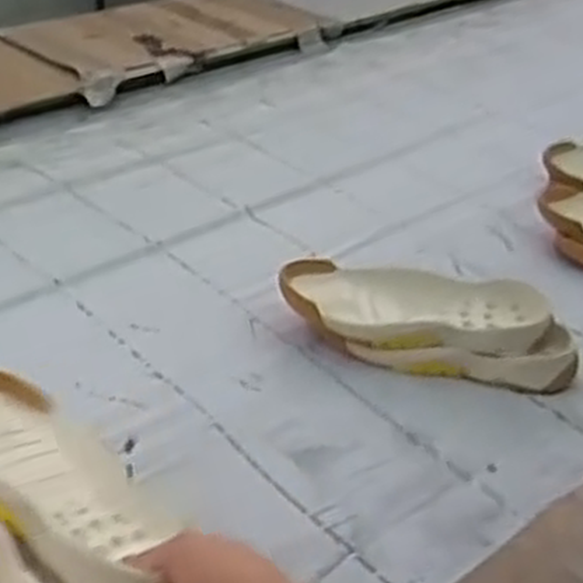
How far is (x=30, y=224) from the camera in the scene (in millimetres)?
1064

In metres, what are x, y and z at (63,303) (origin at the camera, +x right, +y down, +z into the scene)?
(-0.211, 0.011, 0.934)

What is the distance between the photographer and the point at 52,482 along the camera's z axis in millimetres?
632

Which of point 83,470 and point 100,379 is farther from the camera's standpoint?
point 100,379

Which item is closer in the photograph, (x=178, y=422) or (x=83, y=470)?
(x=83, y=470)

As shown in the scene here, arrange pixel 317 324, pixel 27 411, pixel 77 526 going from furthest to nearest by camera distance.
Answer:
pixel 317 324 → pixel 27 411 → pixel 77 526

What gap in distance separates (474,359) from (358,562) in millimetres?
263

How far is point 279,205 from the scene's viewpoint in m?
1.167

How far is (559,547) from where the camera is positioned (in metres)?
0.674

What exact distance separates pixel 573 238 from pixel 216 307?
404 millimetres

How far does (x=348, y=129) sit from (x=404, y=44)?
362 mm

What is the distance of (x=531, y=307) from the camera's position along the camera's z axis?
92.1cm

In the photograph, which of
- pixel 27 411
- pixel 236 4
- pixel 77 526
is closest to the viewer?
pixel 77 526

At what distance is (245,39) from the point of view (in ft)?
5.200

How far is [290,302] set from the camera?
925 millimetres

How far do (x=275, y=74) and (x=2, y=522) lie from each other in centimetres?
110.1

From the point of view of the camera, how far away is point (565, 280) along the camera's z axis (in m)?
1.117

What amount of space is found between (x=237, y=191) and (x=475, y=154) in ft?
1.189

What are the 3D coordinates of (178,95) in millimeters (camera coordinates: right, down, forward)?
(-165, -286, 1476)

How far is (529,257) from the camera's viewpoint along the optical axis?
1.126 metres

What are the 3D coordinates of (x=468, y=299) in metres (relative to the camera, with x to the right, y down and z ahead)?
(0.159, 0.007, 0.926)

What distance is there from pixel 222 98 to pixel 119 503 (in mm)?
967

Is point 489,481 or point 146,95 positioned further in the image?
point 146,95
